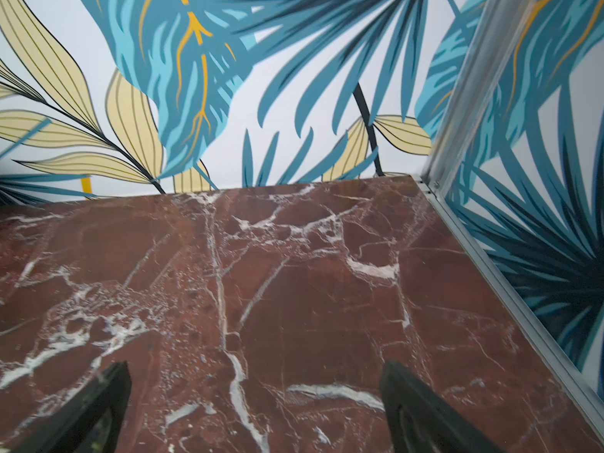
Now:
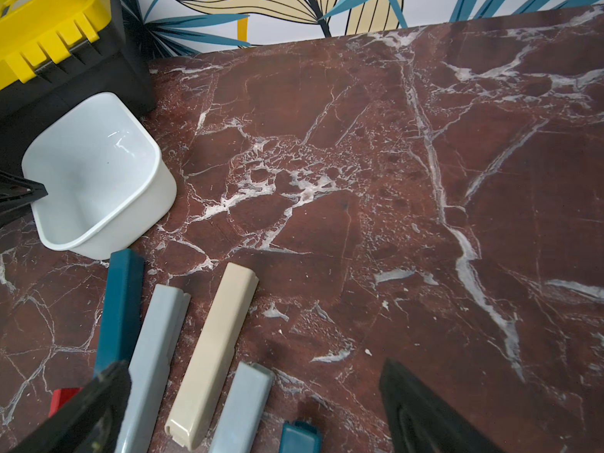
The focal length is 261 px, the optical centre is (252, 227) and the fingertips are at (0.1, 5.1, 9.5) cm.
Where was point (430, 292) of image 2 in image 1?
[209, 422]
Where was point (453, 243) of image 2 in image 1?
[229, 367]
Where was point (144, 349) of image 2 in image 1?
out of view
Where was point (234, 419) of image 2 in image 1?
out of view
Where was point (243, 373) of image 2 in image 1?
out of view
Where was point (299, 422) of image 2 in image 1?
out of view
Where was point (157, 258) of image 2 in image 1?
out of view
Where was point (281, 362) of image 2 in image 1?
out of view
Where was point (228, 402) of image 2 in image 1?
out of view
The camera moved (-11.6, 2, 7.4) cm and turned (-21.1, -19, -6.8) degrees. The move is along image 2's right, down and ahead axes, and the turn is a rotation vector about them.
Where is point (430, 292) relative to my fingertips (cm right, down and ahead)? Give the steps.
Match in image 1: (209, 422)
Lens distortion: small
With the camera's turn undone = (209, 422) rotated by (21.1, 19, 6.8) degrees = (283, 299)
Disparity in x = 283 − 430 = -147 px
Pixels from centre = 283 − 252 = 31 px
Depth = (focal length × move right − pixels from centre × move ahead) / disparity = (261 × (-11.6) − 31 × 7.4) / (-147) = (-3027.6 − 229.4) / (-147) = -3257 / (-147) = 22.2 cm
Right of the camera ≈ 15.2 cm
Down from the camera ≈ 5.2 cm
From the fingertips = (right, down, depth) − fingertips = (15.2, 5.2, 22.2) − (0.1, 5.1, 9.5) = (15.1, 0.1, 12.7) cm
If I closed now, would that point be between the fingertips? no
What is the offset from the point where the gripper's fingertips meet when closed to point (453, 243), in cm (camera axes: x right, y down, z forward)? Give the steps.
Match in image 1: (229, 367)
Lens distortion: small
With the camera's turn undone = (229, 367) rotated by (21.1, 19, 6.8) degrees = (306, 262)
Disparity in x = 306 − 453 = -147 px
Pixels from centre = 306 − 252 = 54 px
Depth = (focal length × move right − pixels from centre × move ahead) / disparity = (261 × (-11.6) − 54 × 7.4) / (-147) = (-3027.6 − 399.6) / (-147) = -3427.2 / (-147) = 23.3 cm
Right of the camera = (x − centre x) × depth / focal length = (453 − 252) × 23.3 / 261 = 17.9 cm
Down from the camera = (y − centre y) × depth / focal length = (243 − 227) × 23.3 / 261 = 1.4 cm
From the fingertips = (right, down, depth) − fingertips = (17.9, 1.4, 23.3) − (0.1, 5.1, 9.5) = (17.8, -3.7, 13.8) cm
If I closed now, would that point be between the fingertips? no
